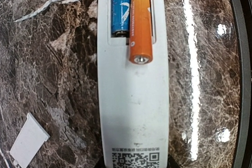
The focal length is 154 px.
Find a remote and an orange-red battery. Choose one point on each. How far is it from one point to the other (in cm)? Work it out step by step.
Remote: pixel (132, 107), depth ≈ 7.4 cm
Orange-red battery: pixel (140, 24), depth ≈ 6.6 cm
Gap across the image ≈ 3.8 cm
Depth gap = 7.4 - 6.6 = 0.8 cm
Total distance = √(gap across the image² + depth gap²) = √(3.8² + 0.8²) = 3.9 cm
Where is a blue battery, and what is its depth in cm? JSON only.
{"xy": [120, 4], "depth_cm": 7.3}
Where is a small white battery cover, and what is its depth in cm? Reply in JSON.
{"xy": [28, 140], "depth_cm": 10.5}
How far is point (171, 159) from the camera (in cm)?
7.7
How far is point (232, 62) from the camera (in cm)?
8.7
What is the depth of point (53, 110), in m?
0.102
